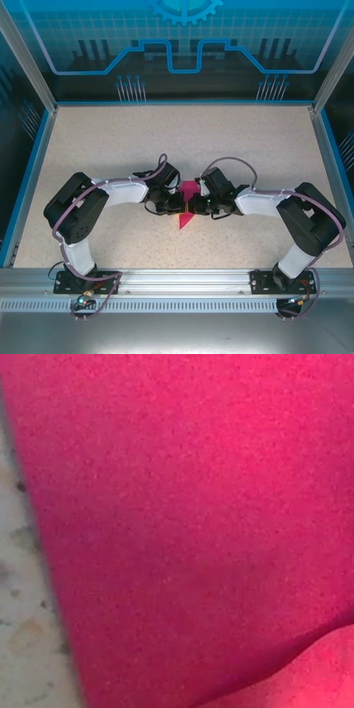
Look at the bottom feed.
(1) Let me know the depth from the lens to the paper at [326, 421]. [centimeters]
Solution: 7.7 cm
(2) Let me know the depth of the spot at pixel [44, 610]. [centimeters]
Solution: 6.9 cm
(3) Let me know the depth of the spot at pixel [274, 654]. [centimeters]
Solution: 8.4 cm
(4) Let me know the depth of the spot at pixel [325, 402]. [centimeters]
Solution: 7.6 cm
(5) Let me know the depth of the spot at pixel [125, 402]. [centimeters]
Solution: 6.6 cm
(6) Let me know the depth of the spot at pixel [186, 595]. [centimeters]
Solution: 7.5 cm
